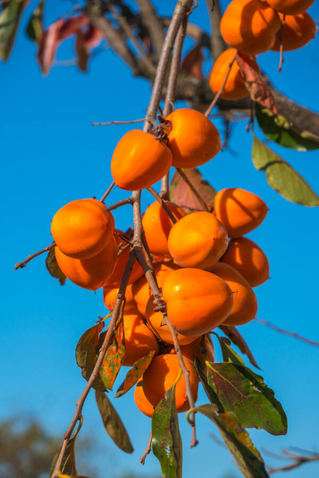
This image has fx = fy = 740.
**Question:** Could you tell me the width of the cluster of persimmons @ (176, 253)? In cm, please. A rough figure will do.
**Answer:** 19 centimetres

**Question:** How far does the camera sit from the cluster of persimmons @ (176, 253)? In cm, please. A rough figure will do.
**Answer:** 68 centimetres

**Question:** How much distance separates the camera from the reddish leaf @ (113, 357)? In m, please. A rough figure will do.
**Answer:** 0.67 metres

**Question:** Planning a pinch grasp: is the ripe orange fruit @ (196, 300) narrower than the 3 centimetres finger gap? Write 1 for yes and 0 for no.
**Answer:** 0

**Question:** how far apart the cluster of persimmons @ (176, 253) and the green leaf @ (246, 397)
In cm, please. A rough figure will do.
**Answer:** 15 centimetres

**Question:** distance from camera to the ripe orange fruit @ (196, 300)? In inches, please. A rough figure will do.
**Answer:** 25 inches

